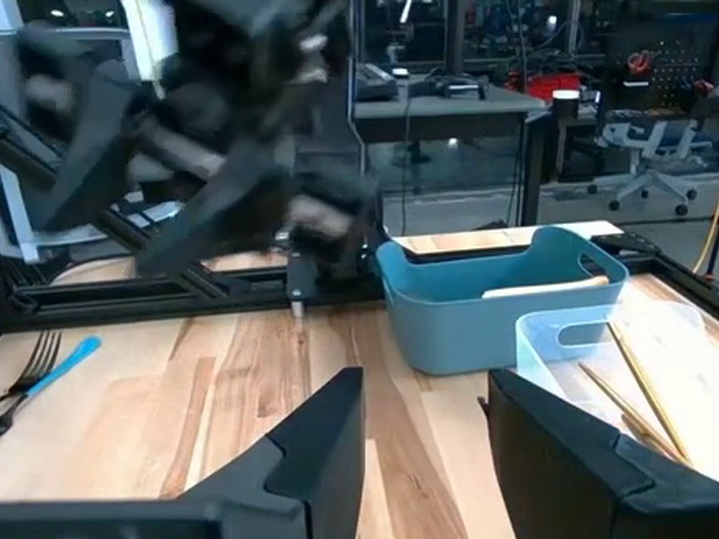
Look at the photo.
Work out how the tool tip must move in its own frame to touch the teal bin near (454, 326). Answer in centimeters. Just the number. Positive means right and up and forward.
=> 4.7, -12.0, 29.9
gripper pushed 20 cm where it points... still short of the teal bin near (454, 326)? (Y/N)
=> Y
